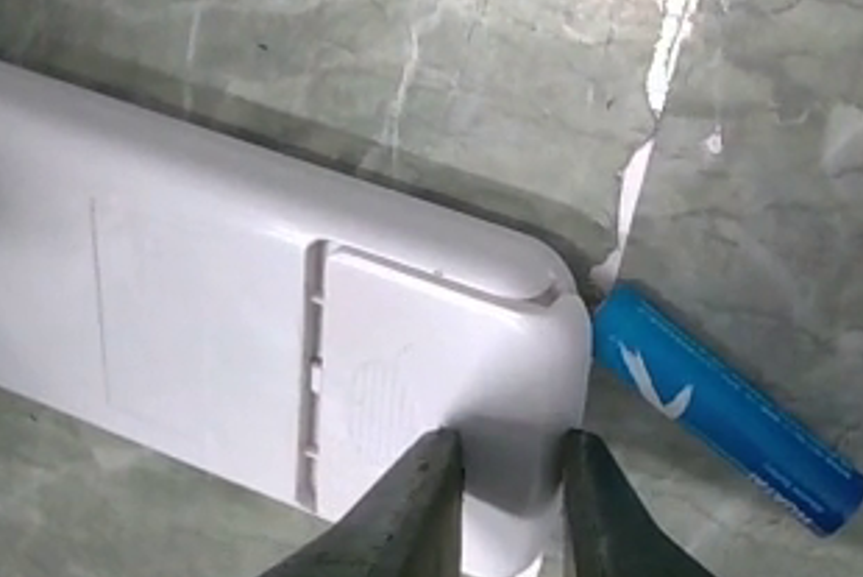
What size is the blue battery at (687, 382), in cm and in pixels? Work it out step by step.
Physical span ~ 4.2 cm
Edges: (599, 311), (850, 514)
Span in pixels = sqrt((850 - 599)**2 + (514 - 311)**2) = 323 px
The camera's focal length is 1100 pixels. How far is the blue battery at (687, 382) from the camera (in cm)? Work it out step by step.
Depth = focal length * physical span / span in pixels = 1100 * 4.2 / 323 = 14.3 cm
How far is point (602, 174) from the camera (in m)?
0.14
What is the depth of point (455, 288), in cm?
14.0
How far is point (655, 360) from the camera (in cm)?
14.4
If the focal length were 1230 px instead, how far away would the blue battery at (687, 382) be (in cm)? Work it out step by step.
Depth = focal length * physical span / span in pixels = 1230 * 4.2 / 323 = 16.0 cm
